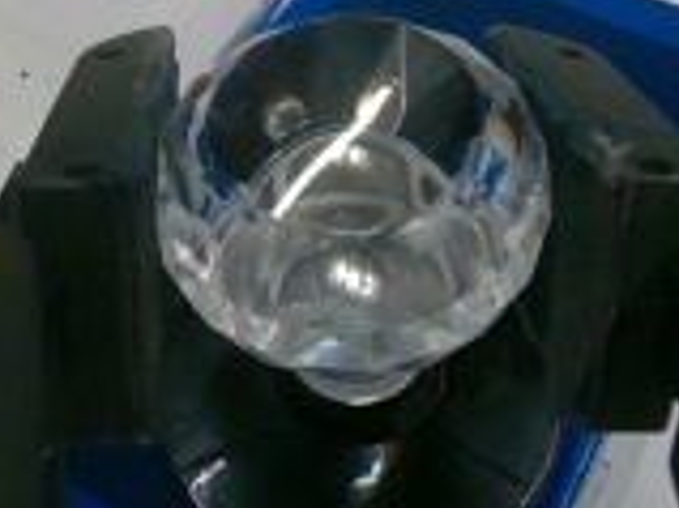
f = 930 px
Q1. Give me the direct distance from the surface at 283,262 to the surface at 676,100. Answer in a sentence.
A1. The direct distance between the surface at 283,262 and the surface at 676,100 works out to 4.1 in.

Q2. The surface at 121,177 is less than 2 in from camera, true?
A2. Nope.

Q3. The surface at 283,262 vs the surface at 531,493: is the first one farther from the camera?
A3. Nope.

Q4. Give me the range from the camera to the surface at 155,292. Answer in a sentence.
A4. The surface at 155,292 has a depth from the camera of 3.5 in.

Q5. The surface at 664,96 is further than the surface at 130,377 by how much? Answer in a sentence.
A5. The depth of the surface at 664,96 exceeds that of the surface at 130,377 by 2.9 in.

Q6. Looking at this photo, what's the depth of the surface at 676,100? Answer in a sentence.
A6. Relative to the camera, the surface at 676,100 sits at a depth of 6.3 in.

